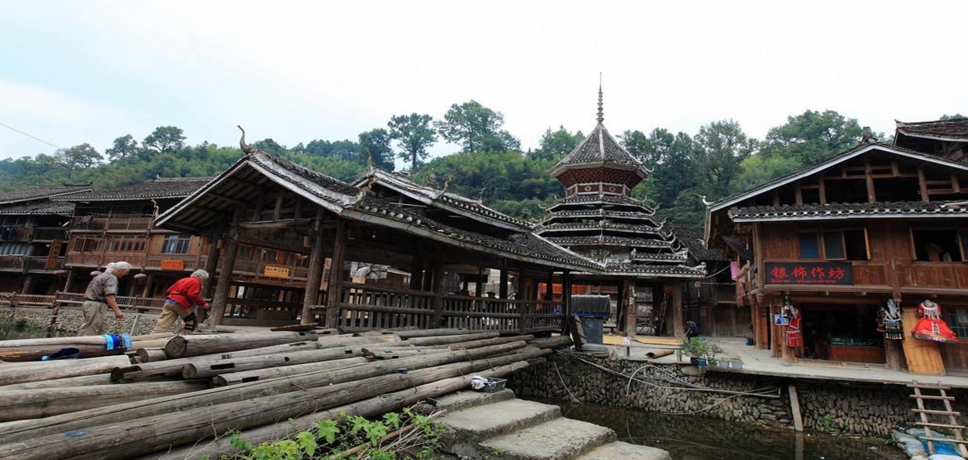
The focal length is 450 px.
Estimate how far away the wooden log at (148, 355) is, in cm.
463.3
